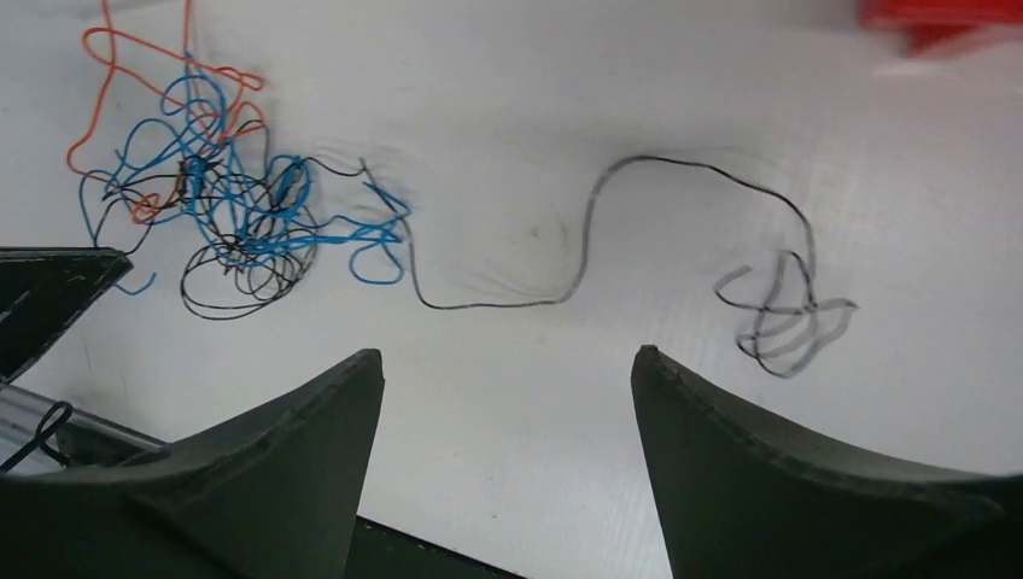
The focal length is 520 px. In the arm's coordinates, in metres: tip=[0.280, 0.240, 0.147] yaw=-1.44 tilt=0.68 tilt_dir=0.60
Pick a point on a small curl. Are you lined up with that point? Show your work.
Small curl: at (785, 319)
Where the gripper would land if lowered vertically: (592, 254)
Offset right in the image ≈ 0.094 m
Offset up in the image ≈ -0.026 m
Image right, in the arm's axes = (cos(yaw), sin(yaw)) = (cos(-1.44), sin(-1.44)) = (0.130, -0.991)
Image up, in the arm's axes = (-sin(yaw), cos(yaw)) = (0.991, 0.130)
Move = offset right × image right + offset up × image up = 0.094 × (0.130, -0.991) + (-0.026) × (0.991, 0.130) = (-0.014, -0.097) m
New position = tip + move = (0.280, 0.240) + (-0.014, -0.097) = (0.266, 0.143) m
Distance to move = √((-0.014)² + (-0.097)²) = 0.098 m
Lined up (within 0.02 m)? 0.098 ≥ 0.02, so no
